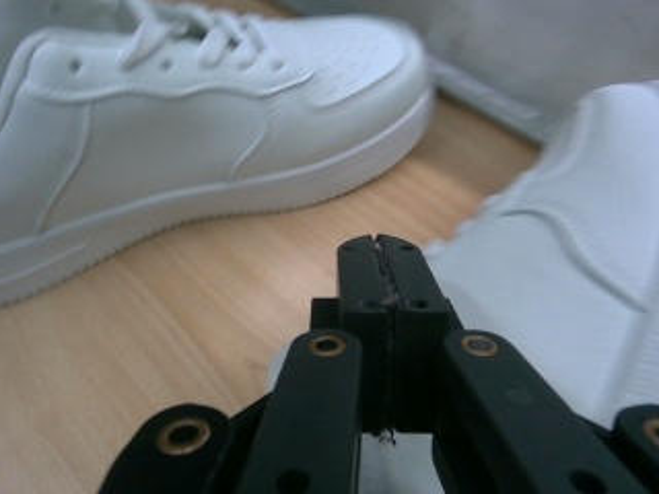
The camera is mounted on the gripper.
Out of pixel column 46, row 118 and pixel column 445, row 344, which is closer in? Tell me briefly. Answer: Closer: pixel column 445, row 344
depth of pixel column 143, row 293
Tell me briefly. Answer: 21.6 cm, roughly.
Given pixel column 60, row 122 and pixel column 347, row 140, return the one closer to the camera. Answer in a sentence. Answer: Pixel column 60, row 122 is nearer the lens.
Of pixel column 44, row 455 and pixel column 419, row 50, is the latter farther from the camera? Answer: yes
